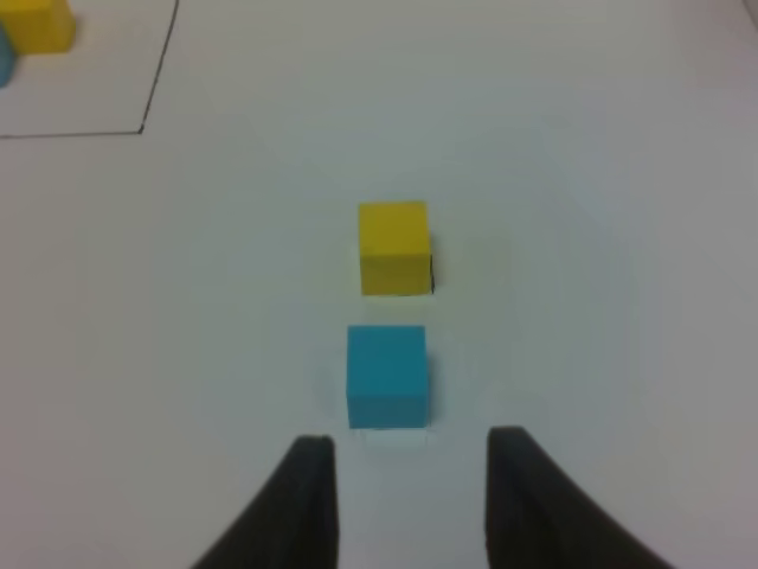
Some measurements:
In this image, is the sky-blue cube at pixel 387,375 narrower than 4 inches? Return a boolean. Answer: true
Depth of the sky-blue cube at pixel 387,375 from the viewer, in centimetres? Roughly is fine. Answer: ~36 centimetres
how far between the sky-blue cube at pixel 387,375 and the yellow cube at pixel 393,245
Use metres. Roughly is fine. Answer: ~0.08 metres
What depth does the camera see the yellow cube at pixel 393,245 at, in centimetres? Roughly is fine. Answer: ~41 centimetres
